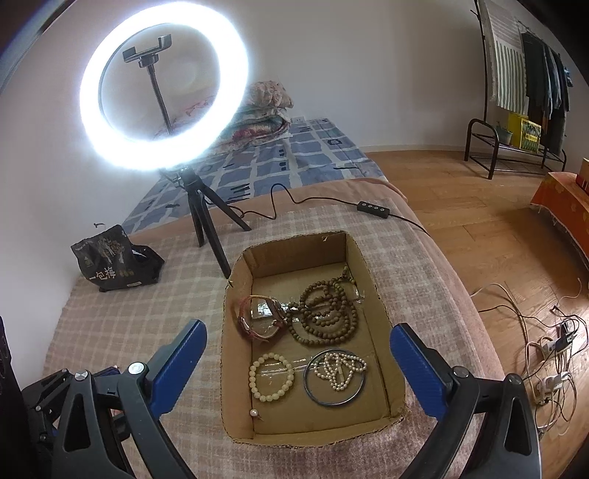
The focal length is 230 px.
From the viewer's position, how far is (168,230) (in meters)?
0.55

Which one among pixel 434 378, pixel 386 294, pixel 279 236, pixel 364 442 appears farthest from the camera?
pixel 279 236

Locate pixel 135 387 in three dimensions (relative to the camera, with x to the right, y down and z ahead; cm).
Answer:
(-5.3, 4.3, 5.1)

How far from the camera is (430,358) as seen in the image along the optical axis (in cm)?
7.1

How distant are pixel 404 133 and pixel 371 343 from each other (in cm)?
174.7

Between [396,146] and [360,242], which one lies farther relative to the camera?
[396,146]

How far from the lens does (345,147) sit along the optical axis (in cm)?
81.8

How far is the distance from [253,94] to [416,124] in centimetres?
128.3

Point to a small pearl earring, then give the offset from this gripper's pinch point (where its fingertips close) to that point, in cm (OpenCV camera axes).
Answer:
(253, 413), offset (-4.9, 14.0, 7.8)

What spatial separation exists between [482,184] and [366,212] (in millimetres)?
1270

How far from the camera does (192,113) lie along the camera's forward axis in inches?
33.77

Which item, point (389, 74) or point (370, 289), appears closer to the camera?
point (370, 289)

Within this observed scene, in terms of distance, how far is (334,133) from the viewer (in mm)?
988

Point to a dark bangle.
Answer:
(333,404)

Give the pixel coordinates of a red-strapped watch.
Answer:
[258, 324]

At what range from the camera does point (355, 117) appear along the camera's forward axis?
1.37 m

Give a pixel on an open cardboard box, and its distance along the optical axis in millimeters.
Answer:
(295, 245), 335 millimeters

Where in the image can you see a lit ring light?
(166,85)

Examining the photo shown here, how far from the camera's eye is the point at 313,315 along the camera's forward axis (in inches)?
11.39

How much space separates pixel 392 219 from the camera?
418mm

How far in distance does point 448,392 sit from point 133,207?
1156 mm

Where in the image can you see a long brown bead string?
(328,313)

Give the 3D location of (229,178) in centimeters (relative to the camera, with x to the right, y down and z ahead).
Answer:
(-24.5, -28.2, 76.8)
